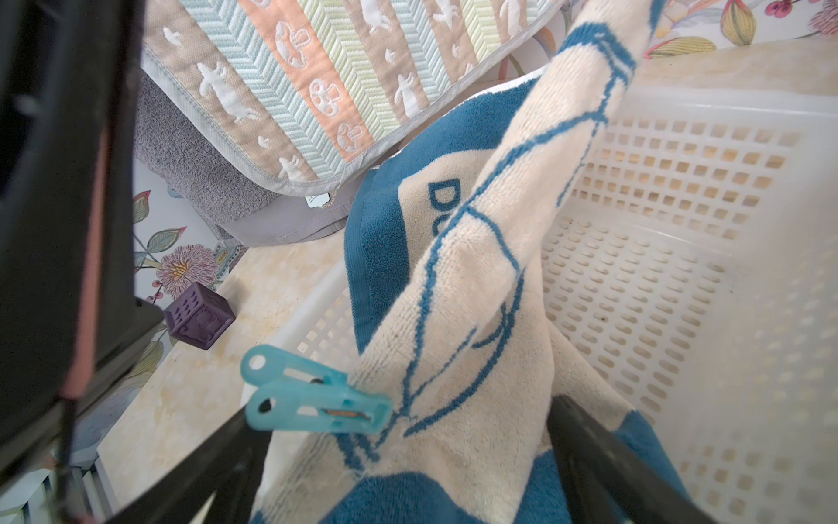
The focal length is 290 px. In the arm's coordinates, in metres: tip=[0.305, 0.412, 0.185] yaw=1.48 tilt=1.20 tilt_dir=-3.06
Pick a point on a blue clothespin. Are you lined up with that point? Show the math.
Blue clothespin: at (350, 411)
Where the gripper would land if lowered straight down: (501, 474)
Offset right in the image ≈ -0.019 m
Offset up in the image ≈ 0.002 m
Image right, in the arm's axes = (cos(yaw), sin(yaw)) = (cos(1.48), sin(1.48)) = (0.091, 0.996)
Image up, in the arm's axes = (-sin(yaw), cos(yaw)) = (-0.996, 0.091)
Move = offset right × image right + offset up × image up = -0.019 × (0.091, 0.996) + 0.002 × (-0.996, 0.091) = (-0.004, -0.019) m
New position = tip + move = (0.305, 0.412) + (-0.004, -0.019) = (0.301, 0.393) m
Distance to move = √((-0.004)² + (-0.019)²) = 0.019 m
Lined up (within 0.02 m)? 0.019 < 0.02, so yes
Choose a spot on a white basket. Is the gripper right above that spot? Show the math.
White basket: at (691, 244)
Where the gripper would land if lowered straight down: (501, 474)
Offset right in the image ≈ 0.183 m
Offset up in the image ≈ 0.142 m
Image right, in the arm's axes = (cos(yaw), sin(yaw)) = (cos(1.48), sin(1.48)) = (0.091, 0.996)
Image up, in the arm's axes = (-sin(yaw), cos(yaw)) = (-0.996, 0.091)
Move = offset right × image right + offset up × image up = 0.183 × (0.091, 0.996) + 0.142 × (-0.996, 0.091) = (-0.125, 0.195) m
New position = tip + move = (0.305, 0.412) + (-0.125, 0.195) = (0.180, 0.607) m
Distance to move = √((-0.125)² + 0.195²) = 0.232 m
Lined up (within 0.02 m)? 0.232 ≥ 0.02, so no
